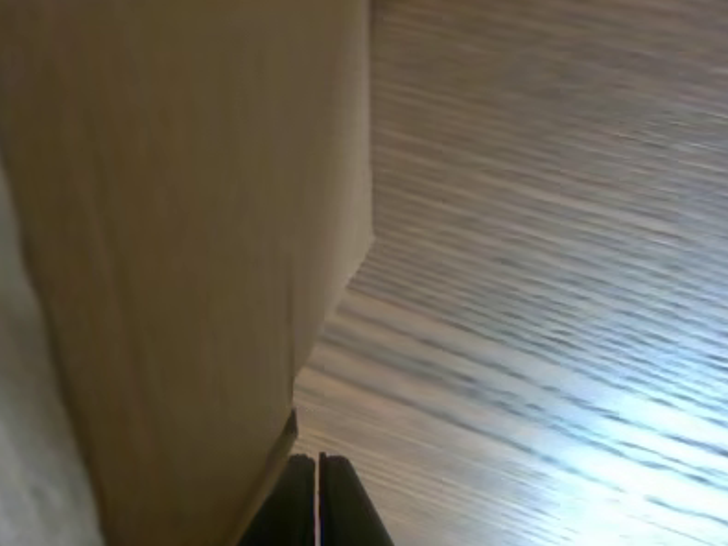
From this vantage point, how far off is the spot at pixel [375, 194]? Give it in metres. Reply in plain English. In this image, the depth of the spot at pixel [375, 194] is roughly 0.14 m.
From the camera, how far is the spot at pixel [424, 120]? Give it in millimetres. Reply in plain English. The spot at pixel [424, 120] appears at a camera distance of 129 mm.
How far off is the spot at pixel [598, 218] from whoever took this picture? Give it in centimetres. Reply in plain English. The spot at pixel [598, 218] has a depth from the camera of 13 cm.
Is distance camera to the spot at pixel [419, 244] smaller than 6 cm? No.
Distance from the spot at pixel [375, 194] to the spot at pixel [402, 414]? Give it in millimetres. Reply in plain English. In the real scene, the spot at pixel [402, 414] and the spot at pixel [375, 194] are separated by 61 mm, point to point.
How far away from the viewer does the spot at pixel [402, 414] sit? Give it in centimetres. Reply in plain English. From the viewpoint of this photo, the spot at pixel [402, 414] is 16 cm away.
